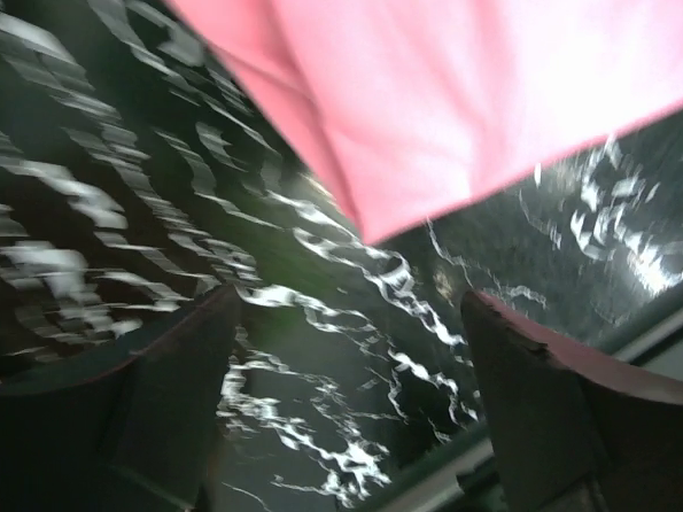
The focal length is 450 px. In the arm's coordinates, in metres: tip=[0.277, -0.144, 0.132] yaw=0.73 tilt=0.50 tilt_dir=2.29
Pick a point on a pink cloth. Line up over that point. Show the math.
Pink cloth: at (421, 82)
Spot straight below the gripper: (351, 209)
Gap right in the picture ≈ 0.032 m
Gap up in the picture ≈ 0.067 m
Picture right, in the arm's axes = (cos(yaw), sin(yaw)) = (cos(0.73), sin(0.73)) = (0.745, 0.667)
Picture up, in the arm's axes = (-sin(yaw), cos(yaw)) = (-0.667, 0.745)
Move = gap right × picture right + gap up × picture up = 0.032 × (0.745, 0.667) + 0.067 × (-0.667, 0.745) = (-0.021, 0.071) m
Goal = tip + move = (0.277, -0.144) + (-0.021, 0.071) = (0.256, -0.073) m
Distance to move = √((-0.021)² + 0.071²) = 0.074 m
Lined up before moving (within 0.02 m)? 0.074 ≥ 0.02, so no
